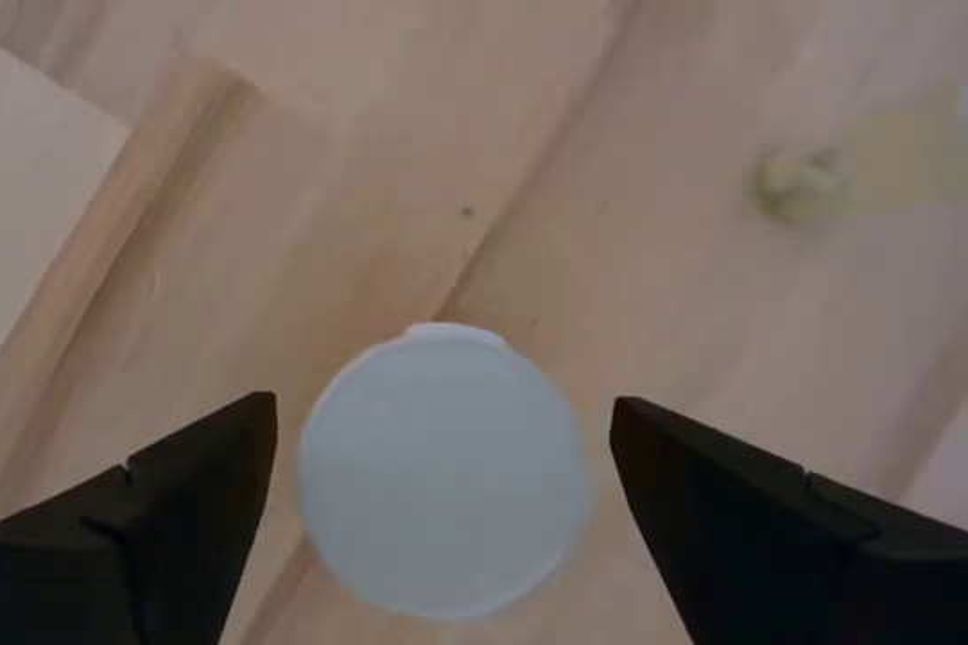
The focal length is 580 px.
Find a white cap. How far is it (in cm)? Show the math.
Pixel: (443, 468)
Edges: (377, 345), (507, 605)
Size in pixels = √((507 − 377)² + (605 − 345)²) = 291 px
Actual size ≈ 4.5 cm
Distance from the camera = focal length × actual size / size in pixels = 580 × 4.5 / 291 = 9.0 cm
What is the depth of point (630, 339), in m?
0.168
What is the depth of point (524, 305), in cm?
16.3
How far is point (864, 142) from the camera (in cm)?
16.6
